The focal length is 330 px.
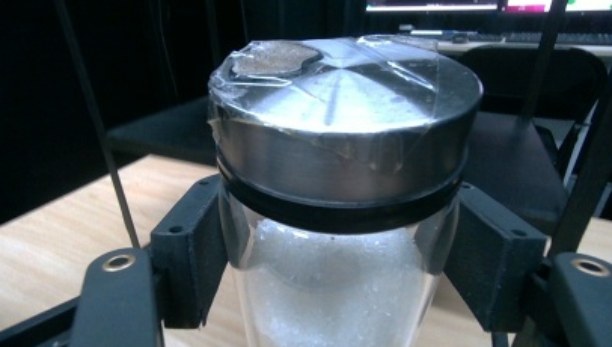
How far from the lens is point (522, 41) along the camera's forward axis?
145.3 cm

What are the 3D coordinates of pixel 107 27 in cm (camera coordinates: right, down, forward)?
(-76.6, -56.3, 124.7)

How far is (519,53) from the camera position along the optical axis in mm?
917

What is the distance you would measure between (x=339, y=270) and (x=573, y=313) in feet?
0.132

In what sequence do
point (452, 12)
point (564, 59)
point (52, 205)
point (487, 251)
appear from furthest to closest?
point (452, 12) → point (564, 59) → point (52, 205) → point (487, 251)

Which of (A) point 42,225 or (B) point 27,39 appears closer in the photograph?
(A) point 42,225

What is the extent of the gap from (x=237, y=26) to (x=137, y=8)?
0.410 metres

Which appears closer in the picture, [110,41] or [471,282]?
[471,282]

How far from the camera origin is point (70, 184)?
1.182 meters

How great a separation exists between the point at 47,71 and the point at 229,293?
115.1 cm

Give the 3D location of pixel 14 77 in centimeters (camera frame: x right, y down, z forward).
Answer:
(-88.9, -29.2, 98.3)

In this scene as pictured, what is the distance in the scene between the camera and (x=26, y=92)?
1.017 m

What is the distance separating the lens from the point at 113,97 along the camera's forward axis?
1.312 m

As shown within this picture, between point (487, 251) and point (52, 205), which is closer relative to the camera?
point (487, 251)

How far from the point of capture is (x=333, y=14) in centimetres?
207.7

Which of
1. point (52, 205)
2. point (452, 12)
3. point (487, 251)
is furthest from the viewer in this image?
point (452, 12)

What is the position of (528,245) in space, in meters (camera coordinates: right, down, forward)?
(0.047, 0.015, 0.070)

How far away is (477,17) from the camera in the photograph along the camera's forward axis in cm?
164.1

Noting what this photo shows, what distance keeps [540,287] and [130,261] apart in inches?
3.33

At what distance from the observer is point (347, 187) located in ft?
0.198

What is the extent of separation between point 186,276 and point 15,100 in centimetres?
128.8

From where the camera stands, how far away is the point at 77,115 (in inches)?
46.01

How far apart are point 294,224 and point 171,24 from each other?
5.351 feet
